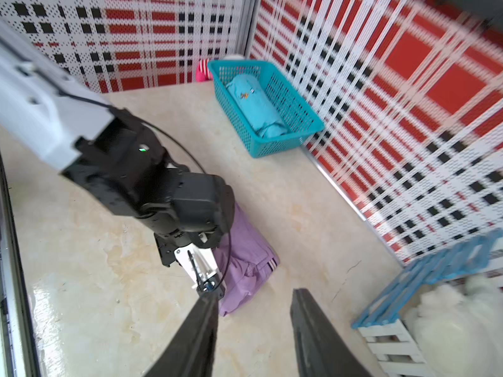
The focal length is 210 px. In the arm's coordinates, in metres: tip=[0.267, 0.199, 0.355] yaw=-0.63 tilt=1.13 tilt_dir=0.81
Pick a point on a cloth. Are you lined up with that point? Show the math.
Cloth: pixel (253, 262)
Where the gripper would land if it went straight down: (197, 347)
Error right in the picture: about 0.097 m
Error up in the picture: about 0.142 m
Picture right, in the arm's axes = (cos(yaw), sin(yaw)) = (cos(-0.63), sin(-0.63)) = (0.808, -0.589)
Picture up, in the arm's axes = (-sin(yaw), cos(yaw)) = (0.589, 0.808)
Move = error right * picture right + error up * picture up = 0.097 * (0.808, -0.589) + 0.142 * (0.589, 0.808) = (0.162, 0.058) m
New position = tip + move = (0.267, 0.199) + (0.162, 0.058) = (0.429, 0.257) m
Length of the move = sqrt(0.162^2 + 0.058^2) = 0.172 m
Lined up (within 0.02 m)? 0.172 >= 0.02, so no
